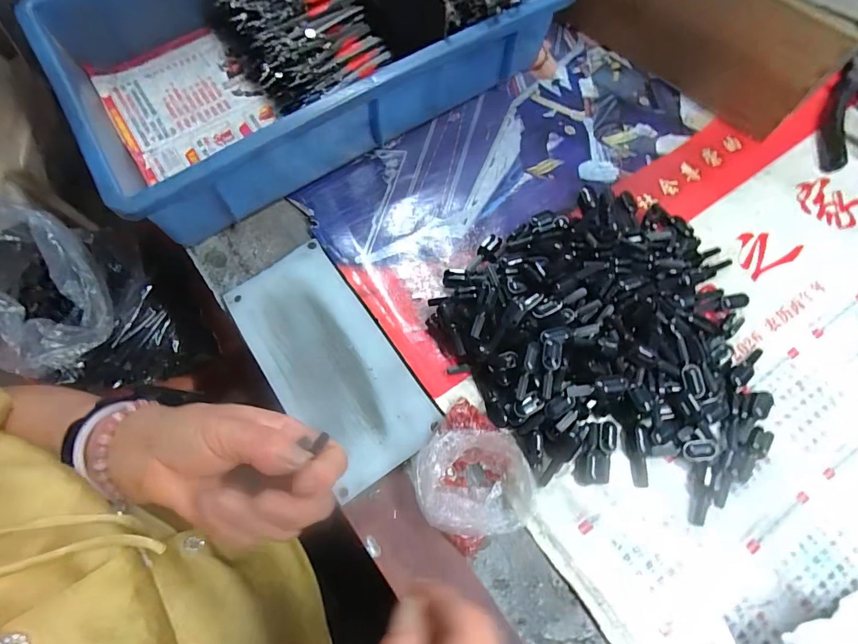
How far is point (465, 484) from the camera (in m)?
0.264
